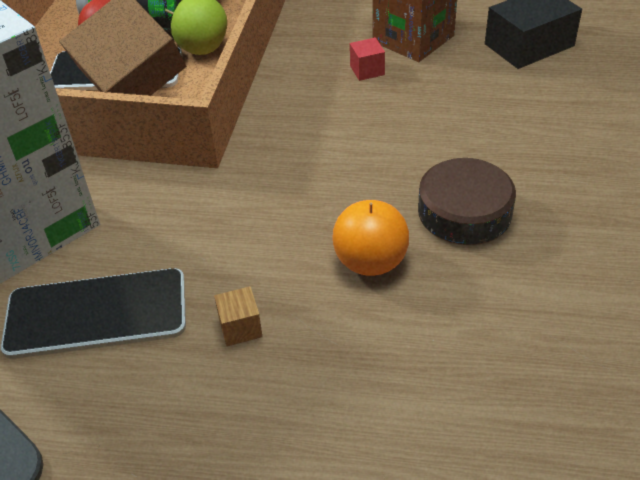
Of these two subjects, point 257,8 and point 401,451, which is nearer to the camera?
point 401,451

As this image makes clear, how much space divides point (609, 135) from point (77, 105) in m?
0.52

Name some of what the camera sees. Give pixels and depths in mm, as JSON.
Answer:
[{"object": "box", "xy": [124, 50], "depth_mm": 798}, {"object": "can", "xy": [466, 201], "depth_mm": 722}]

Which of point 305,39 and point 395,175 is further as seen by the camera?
point 305,39

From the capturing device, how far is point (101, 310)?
0.69 metres

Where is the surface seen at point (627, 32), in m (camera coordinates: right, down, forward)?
(0.352, -0.238, 0.953)

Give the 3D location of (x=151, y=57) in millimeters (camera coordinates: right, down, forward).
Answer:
(-161, -175, 796)

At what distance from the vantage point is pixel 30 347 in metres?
0.67

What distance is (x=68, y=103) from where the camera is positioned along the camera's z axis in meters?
0.79

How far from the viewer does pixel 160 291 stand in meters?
0.70

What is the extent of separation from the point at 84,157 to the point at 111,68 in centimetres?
10.0

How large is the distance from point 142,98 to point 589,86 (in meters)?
0.47

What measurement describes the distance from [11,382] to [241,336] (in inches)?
7.22

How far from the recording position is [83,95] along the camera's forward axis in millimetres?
785

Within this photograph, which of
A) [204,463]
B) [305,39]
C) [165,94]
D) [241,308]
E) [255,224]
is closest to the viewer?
[204,463]

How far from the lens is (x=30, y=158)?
677 mm

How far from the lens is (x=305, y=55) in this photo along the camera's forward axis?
94.7 centimetres

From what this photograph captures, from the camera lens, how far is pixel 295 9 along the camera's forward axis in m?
1.02
